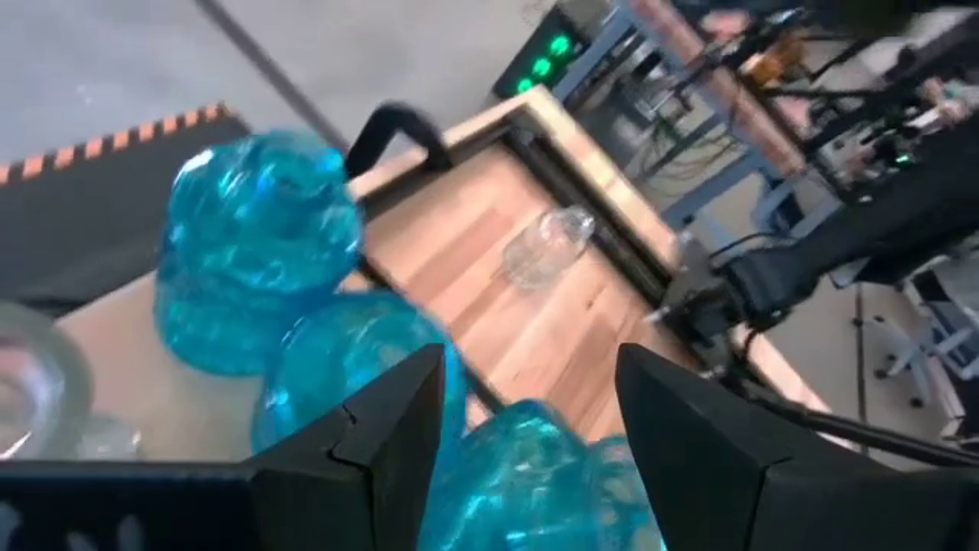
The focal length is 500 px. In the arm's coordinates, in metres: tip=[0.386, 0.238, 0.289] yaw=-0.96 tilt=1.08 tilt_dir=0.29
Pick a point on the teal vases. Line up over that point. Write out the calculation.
Teal vases: at (251, 244)
Going straight down, the gripper lands at: (269, 548)
Gap right in the image ≈ -0.065 m
Gap up in the image ≈ 0.053 m
Image right, in the arm's axes = (cos(yaw), sin(yaw)) = (cos(-0.96), sin(-0.96)) = (0.574, -0.819)
Image up, in the arm's axes = (-sin(yaw), cos(yaw)) = (0.819, 0.574)
Move = gap right * image right + gap up * image up = -0.065 * (0.574, -0.819) + 0.053 * (0.819, 0.574) = (0.006, 0.084) m
Target = tip + move = (0.386, 0.238) + (0.006, 0.084) = (0.392, 0.322) m
Distance to move = sqrt(0.006^2 + 0.084^2) = 0.084 m
Lined up before moving (within 0.02 m)? 0.084 >= 0.02, so no
